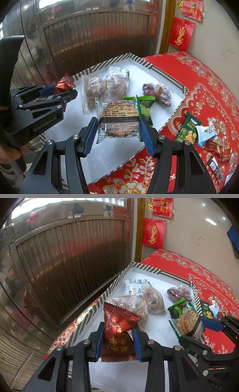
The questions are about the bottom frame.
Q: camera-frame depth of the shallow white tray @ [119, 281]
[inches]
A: approx. 9.1 inches
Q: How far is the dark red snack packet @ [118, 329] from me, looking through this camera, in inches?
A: approx. 3.6 inches
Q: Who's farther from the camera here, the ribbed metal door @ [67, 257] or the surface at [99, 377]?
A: the ribbed metal door @ [67, 257]
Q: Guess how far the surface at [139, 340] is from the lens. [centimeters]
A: approx. 8.0 centimeters
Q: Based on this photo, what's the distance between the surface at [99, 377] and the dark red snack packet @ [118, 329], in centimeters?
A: approx. 9.7 centimeters
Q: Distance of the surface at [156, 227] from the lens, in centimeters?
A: approx. 48.9 centimeters
